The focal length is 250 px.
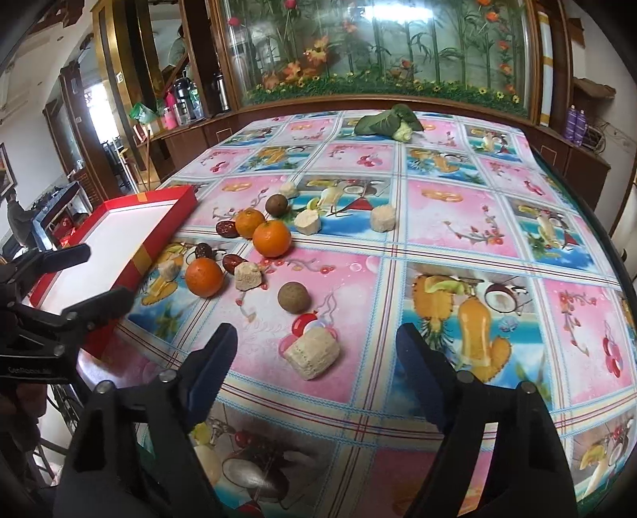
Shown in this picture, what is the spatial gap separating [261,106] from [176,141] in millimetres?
676

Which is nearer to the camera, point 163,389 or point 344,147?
point 163,389

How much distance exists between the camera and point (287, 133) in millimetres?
527

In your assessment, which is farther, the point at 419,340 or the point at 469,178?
the point at 469,178

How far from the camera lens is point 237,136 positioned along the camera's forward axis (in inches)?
22.60

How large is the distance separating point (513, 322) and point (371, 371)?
11.9 centimetres

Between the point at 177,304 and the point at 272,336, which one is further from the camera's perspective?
the point at 177,304

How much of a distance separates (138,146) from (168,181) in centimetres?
185.6

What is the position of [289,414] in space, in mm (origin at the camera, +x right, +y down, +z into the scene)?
(-15, 89, 124)

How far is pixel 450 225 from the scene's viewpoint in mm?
225

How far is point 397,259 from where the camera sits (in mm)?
203

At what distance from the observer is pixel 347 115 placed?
0.521 metres

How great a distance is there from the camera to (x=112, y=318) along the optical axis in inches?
4.14

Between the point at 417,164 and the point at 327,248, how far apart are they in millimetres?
227

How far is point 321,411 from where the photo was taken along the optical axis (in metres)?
0.123

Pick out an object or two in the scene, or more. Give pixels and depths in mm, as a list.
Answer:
- table (458, 255): 195 mm
- shallow red tray (167, 223): 270 mm
- leafy green vegetable (388, 122): 403 mm

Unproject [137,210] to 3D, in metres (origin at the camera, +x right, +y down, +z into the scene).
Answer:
(-0.310, -0.090, 0.339)

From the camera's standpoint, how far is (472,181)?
0.285 metres
